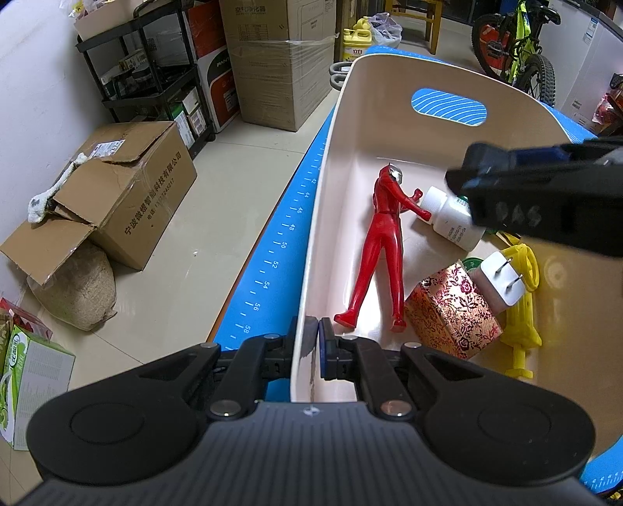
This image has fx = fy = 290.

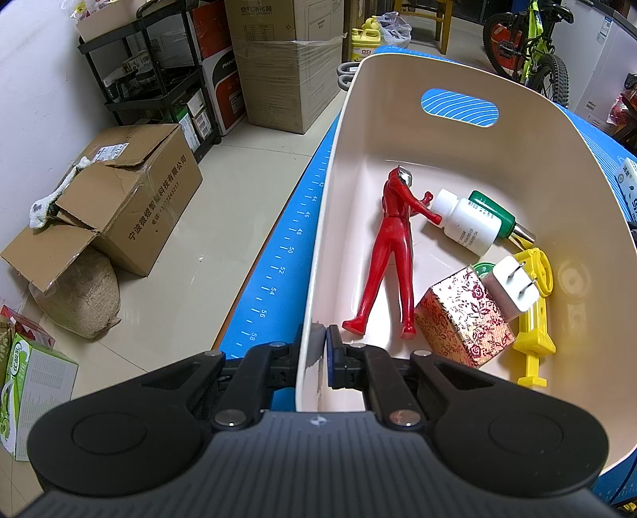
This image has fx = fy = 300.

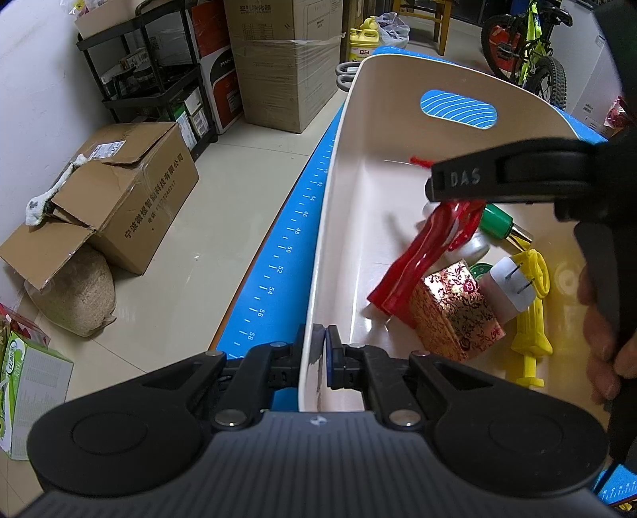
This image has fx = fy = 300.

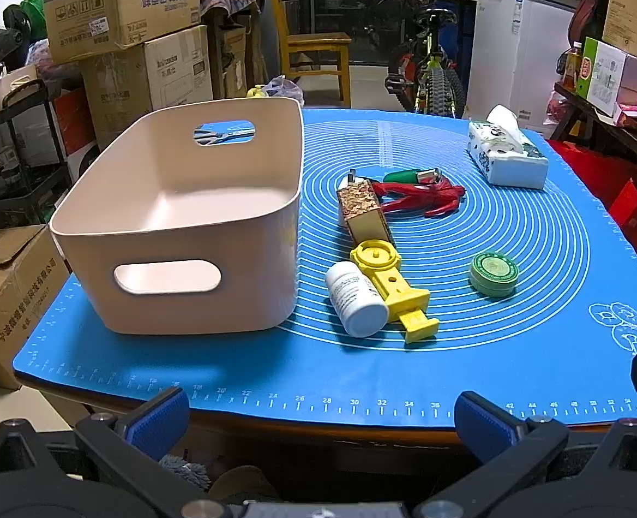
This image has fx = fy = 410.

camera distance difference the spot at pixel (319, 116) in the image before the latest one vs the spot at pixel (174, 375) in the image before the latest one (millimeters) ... 1004
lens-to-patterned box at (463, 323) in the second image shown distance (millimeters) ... 160
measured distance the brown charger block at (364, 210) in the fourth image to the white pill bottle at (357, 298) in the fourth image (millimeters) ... 104
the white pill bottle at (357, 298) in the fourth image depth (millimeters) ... 312
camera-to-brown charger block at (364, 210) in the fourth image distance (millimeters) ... 381
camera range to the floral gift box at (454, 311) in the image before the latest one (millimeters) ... 166
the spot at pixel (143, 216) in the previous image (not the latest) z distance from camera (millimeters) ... 684
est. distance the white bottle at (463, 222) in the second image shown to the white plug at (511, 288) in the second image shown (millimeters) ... 80
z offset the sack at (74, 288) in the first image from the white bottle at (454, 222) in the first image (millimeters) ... 330
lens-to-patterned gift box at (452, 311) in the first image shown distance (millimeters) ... 163
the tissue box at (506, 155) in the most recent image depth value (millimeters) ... 516
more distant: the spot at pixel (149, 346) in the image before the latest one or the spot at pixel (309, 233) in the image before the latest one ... spot at pixel (149, 346) in the image before the latest one
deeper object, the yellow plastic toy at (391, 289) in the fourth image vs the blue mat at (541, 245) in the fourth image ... blue mat
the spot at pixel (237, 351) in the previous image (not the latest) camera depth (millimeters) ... 204
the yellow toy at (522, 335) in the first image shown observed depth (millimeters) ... 173
